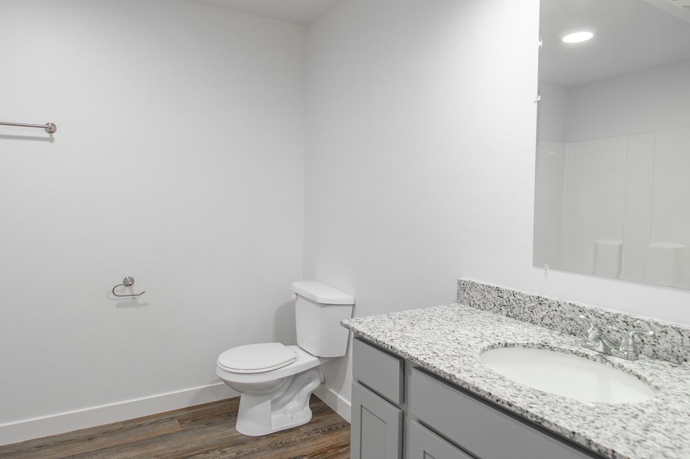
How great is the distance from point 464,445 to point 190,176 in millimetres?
2281

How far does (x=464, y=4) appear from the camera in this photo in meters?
1.90

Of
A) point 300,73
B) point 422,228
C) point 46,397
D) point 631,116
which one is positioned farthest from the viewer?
point 300,73

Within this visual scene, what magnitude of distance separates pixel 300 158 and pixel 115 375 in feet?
5.83

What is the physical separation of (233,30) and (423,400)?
102 inches

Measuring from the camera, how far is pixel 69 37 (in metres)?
2.48

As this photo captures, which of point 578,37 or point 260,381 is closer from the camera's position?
point 578,37

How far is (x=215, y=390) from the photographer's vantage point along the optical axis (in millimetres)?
3029

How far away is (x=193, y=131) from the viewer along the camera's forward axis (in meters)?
2.85

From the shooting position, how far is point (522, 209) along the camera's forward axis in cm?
170

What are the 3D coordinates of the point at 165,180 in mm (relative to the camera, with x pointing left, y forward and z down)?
(1100, 2789, -304)

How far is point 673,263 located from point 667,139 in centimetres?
35

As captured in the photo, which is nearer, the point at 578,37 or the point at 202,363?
the point at 578,37

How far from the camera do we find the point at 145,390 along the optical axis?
282 centimetres

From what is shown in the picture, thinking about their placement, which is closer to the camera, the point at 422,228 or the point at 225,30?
the point at 422,228

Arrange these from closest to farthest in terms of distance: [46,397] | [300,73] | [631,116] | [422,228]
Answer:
1. [631,116]
2. [422,228]
3. [46,397]
4. [300,73]

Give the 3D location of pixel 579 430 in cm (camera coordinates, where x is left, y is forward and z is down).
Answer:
(-45, 90, 38)

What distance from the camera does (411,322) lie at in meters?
1.64

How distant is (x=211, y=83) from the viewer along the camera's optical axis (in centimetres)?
289

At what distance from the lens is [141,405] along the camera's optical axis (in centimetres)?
280

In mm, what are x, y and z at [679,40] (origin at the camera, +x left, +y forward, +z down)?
(-923, 1258, -524)

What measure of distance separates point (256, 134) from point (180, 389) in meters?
1.70

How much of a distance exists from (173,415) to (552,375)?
2.30 metres
